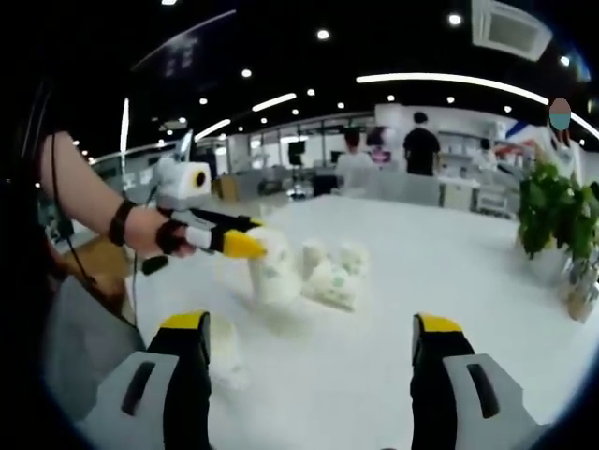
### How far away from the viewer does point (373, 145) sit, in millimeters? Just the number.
2839

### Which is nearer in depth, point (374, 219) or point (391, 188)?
point (374, 219)

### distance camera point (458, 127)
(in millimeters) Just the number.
3256

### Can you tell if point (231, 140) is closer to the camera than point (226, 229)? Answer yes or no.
No.

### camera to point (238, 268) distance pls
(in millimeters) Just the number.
470

